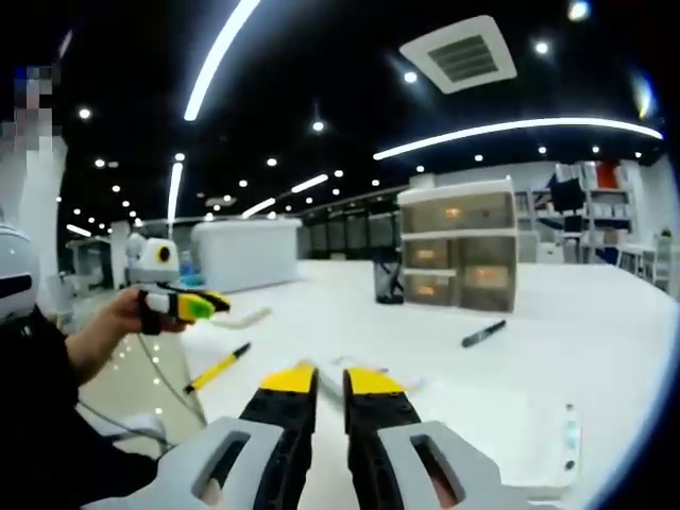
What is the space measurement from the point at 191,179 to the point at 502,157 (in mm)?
6925

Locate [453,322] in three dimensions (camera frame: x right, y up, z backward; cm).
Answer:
(19.3, -9.6, -32.1)

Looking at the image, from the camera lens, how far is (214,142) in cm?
299.8

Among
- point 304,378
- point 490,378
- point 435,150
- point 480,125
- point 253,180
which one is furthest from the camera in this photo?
point 253,180

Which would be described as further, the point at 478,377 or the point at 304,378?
the point at 478,377

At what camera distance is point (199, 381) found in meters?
0.189

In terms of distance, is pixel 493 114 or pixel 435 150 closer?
pixel 493 114

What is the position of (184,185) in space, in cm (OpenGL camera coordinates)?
(-353.0, 183.6, -423.9)

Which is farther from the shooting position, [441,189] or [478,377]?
[441,189]

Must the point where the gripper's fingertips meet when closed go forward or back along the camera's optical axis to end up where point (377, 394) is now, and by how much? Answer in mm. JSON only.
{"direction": "back", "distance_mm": 48}

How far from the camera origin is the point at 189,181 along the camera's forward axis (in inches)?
162.04

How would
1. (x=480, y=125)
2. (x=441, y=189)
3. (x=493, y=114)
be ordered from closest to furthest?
(x=441, y=189)
(x=493, y=114)
(x=480, y=125)

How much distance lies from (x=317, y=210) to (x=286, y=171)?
133.6 centimetres

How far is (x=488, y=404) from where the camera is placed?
0.382ft

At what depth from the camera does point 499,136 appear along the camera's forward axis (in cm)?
291.9

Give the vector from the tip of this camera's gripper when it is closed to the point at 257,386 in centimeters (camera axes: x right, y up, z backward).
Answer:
(-9.1, -7.3, -7.3)

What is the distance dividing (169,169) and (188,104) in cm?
245.4

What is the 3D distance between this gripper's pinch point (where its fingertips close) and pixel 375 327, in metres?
0.232

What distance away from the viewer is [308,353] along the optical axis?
0.279 metres

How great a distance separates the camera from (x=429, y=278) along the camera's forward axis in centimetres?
39.5

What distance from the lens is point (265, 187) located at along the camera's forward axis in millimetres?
5254

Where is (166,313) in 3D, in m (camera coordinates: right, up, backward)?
(-0.200, -0.061, -0.210)

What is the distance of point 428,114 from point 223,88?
2.857 m

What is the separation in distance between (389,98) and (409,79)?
31.32 inches

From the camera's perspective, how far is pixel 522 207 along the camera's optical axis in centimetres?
335.2

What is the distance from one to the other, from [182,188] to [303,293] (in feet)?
18.019

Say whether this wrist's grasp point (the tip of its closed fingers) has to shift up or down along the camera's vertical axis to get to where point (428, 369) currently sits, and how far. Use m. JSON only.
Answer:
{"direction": "down", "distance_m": 0.057}
